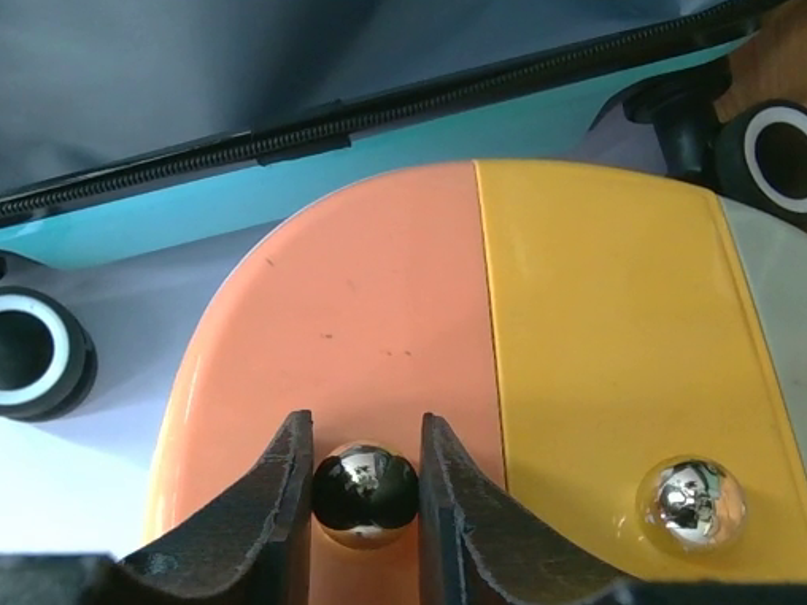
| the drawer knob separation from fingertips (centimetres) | 2.7 |
